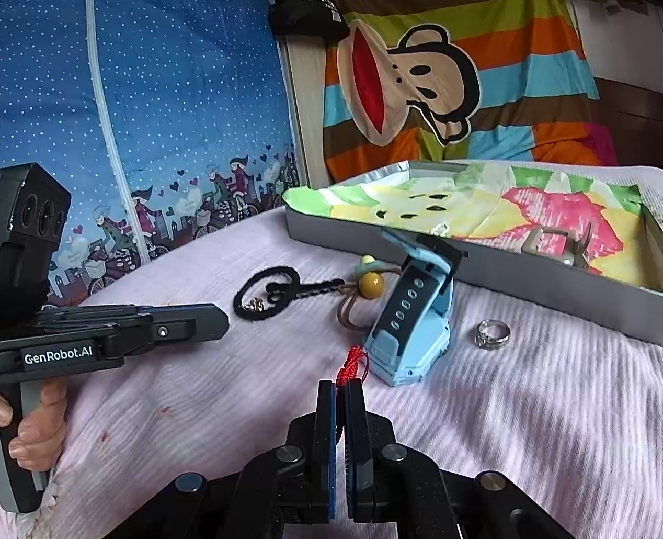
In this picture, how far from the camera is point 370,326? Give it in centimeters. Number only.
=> 19
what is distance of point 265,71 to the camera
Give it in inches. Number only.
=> 42
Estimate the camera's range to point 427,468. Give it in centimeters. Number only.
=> 7
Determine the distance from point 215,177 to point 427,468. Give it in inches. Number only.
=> 41
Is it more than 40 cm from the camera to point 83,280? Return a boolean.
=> True
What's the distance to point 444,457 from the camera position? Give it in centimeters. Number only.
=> 11
